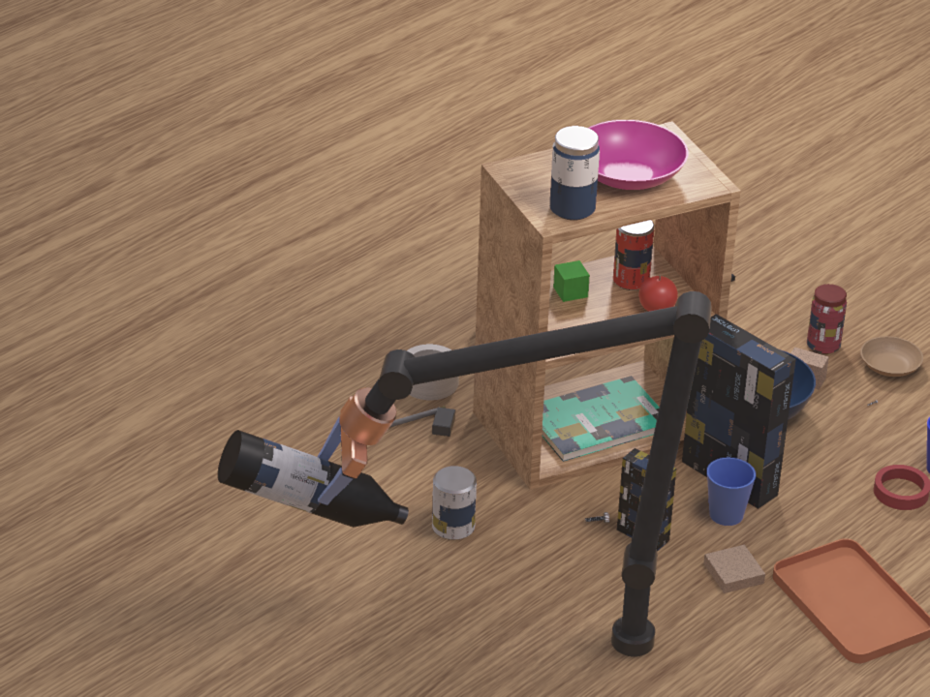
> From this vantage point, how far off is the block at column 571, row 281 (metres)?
4.32
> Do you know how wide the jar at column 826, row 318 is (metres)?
0.07
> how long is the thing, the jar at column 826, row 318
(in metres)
0.14
